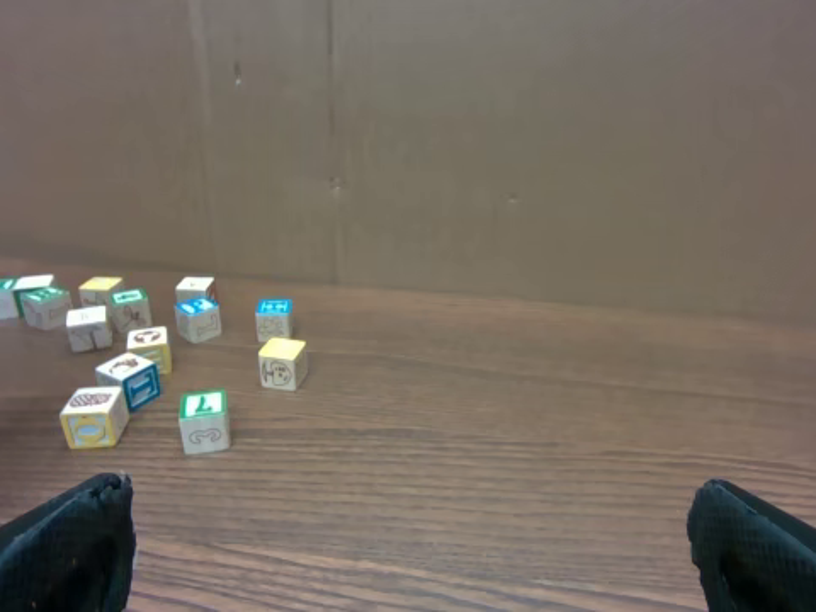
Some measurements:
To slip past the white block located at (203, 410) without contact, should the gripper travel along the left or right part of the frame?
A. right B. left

A. right

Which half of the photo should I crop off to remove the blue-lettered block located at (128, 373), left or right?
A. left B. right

A. left

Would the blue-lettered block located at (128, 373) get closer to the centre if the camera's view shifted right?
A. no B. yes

A. no

